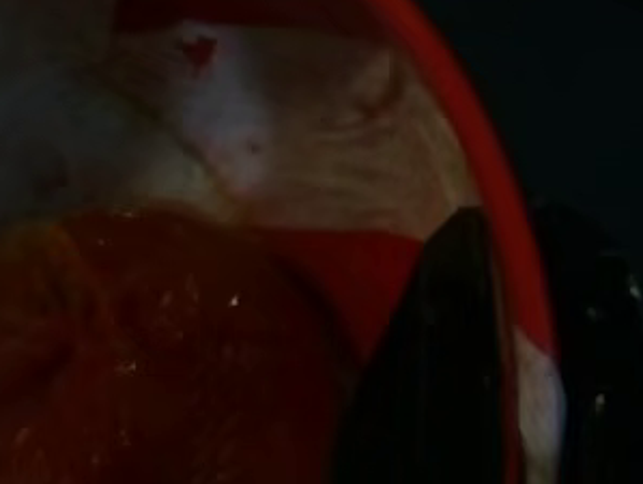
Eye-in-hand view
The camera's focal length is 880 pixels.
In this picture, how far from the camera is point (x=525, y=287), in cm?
7.3
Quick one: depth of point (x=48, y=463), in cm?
13.3
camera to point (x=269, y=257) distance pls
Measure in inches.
5.7
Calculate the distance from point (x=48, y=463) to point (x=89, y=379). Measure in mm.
12
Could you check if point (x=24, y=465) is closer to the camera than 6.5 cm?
no
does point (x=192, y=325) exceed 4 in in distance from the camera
yes
